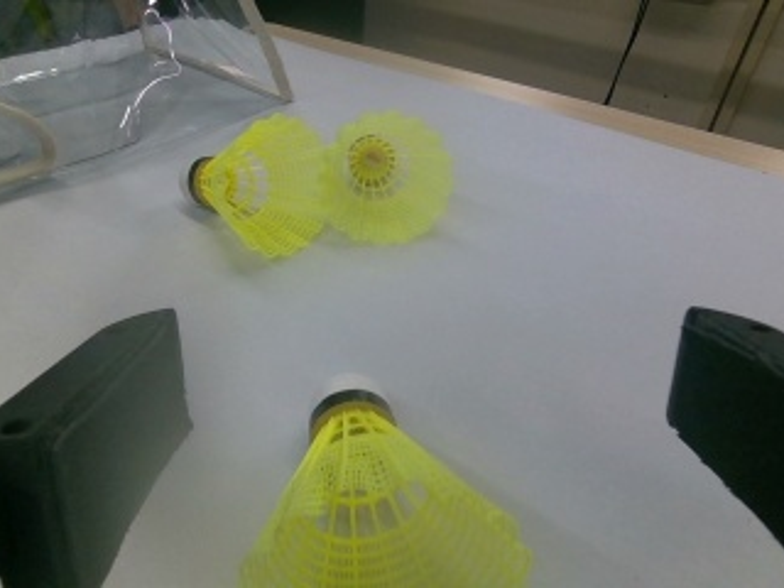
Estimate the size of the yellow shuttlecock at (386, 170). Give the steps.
Physical span ≈ 6.0 cm
Edges: (379, 114), (395, 241)
Apparent span = √((395 − 379)² + (241 − 114)²) = 128 px
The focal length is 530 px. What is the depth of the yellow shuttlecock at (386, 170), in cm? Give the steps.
Depth = focal length × physical span ÷ apparent span = 530 × 6.0 ÷ 128 = 24.8 cm
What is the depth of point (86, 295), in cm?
23.3
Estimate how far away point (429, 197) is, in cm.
26.1
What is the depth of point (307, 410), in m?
0.188
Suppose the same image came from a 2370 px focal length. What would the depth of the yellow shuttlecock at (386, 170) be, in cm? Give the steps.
Depth = focal length × physical span ÷ apparent span = 2370 × 6.0 ÷ 128 = 111.1 cm
